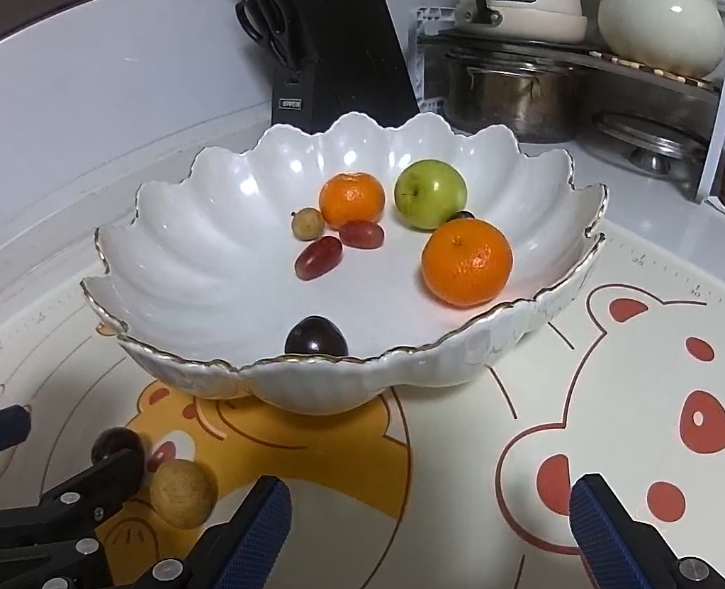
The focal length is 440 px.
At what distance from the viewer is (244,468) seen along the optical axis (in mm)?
173

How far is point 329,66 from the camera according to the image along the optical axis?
1.315 ft

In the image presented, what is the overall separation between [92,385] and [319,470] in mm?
159

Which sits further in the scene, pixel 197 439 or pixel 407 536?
pixel 197 439

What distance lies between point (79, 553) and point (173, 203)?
0.247 metres

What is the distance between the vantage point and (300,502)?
158 mm

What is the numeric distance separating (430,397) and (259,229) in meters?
0.192

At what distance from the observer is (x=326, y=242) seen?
0.266 meters

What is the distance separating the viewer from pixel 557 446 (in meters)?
0.164

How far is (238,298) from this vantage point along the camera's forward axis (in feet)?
0.850

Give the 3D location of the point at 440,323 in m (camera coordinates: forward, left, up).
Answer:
(0.221, -0.040, -0.015)

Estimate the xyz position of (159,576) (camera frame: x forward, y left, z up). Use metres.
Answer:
(0.066, 0.043, -0.052)

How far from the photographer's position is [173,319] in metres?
0.228

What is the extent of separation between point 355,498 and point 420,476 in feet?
0.091

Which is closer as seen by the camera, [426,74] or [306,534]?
[306,534]

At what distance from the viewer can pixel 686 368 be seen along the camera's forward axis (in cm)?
18.8

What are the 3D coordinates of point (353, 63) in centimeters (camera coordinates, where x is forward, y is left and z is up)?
(41.6, 1.8, 24.4)

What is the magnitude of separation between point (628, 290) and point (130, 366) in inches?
12.37

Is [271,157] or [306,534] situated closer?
[306,534]

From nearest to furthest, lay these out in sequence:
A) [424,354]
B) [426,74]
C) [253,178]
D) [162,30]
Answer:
[424,354] → [253,178] → [162,30] → [426,74]

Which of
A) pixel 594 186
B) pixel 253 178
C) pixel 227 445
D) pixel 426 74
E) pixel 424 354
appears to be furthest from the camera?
pixel 426 74

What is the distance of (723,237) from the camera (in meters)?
0.309

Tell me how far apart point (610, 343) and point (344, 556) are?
0.175 metres
